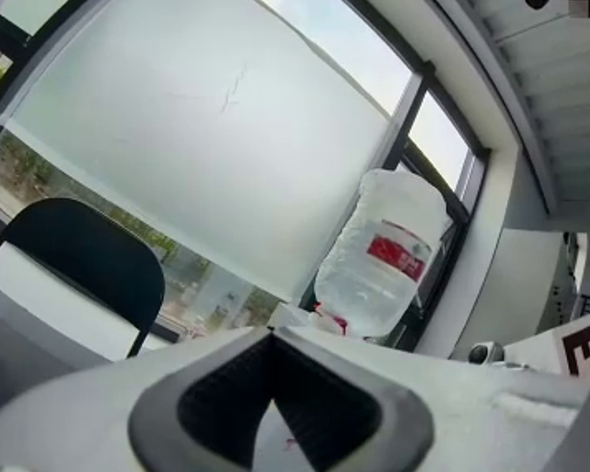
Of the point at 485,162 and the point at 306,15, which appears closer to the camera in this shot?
the point at 306,15

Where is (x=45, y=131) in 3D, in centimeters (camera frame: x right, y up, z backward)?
(-101.7, 40.1, -67.2)

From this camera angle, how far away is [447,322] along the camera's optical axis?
4.804 feet

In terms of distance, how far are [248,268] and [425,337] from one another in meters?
1.251

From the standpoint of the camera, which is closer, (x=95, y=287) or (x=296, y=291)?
(x=95, y=287)

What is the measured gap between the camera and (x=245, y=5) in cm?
91.4

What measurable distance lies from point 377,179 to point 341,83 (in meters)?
0.842

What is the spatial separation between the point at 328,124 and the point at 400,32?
904mm

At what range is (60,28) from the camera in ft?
1.753

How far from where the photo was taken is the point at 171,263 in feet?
3.409

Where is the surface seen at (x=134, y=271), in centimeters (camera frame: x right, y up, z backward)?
(-39.6, -9.9, -55.3)

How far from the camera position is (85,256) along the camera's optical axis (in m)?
0.491

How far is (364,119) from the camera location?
4.161 ft

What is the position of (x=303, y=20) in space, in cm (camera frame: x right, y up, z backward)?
(7.2, 115.2, -105.5)

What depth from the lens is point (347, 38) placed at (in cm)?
118.0

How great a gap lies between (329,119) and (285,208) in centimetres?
51.7

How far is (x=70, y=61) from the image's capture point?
653mm

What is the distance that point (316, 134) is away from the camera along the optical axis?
1164 millimetres

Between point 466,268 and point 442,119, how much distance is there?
3.518 ft

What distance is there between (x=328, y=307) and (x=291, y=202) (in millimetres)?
654

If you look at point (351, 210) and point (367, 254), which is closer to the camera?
point (367, 254)

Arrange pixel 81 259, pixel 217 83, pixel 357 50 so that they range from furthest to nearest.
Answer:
1. pixel 357 50
2. pixel 217 83
3. pixel 81 259

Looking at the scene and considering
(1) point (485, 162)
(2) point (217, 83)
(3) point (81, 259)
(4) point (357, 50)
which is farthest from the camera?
(1) point (485, 162)
